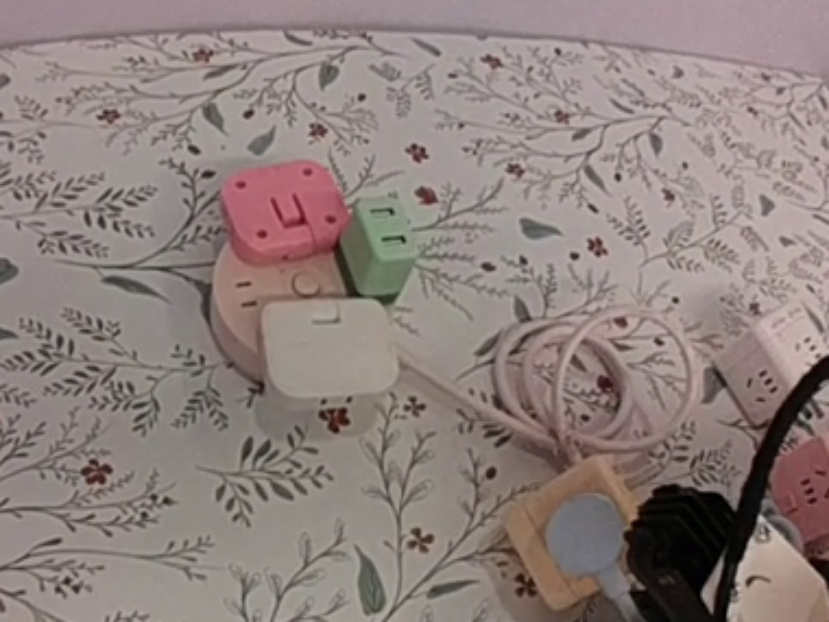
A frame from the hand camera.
Prompt: Printing this photo line by line beginning at the top, would the white block near (326, 348) start printing later than the green cube near (380, 245)?
Response: Yes.

Prompt: From this camera angle, which side of the round pink hub should you search to find the green cube near (380, 245): left or right?
Response: Right.

Prompt: Suppose the pink cube near (282, 210) and a cup placed at the exact middle of the image trade positions. Which way does the cup travel, right or left?
Response: Left.

